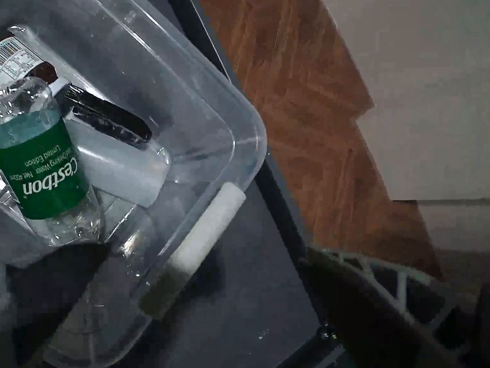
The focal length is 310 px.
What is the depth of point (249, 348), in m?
0.375
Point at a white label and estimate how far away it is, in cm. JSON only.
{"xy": [8, 62], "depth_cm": 25.6}
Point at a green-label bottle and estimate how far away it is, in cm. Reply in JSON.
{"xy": [22, 130], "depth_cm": 20.7}
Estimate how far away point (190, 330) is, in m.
0.352
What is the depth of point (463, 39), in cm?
116.4
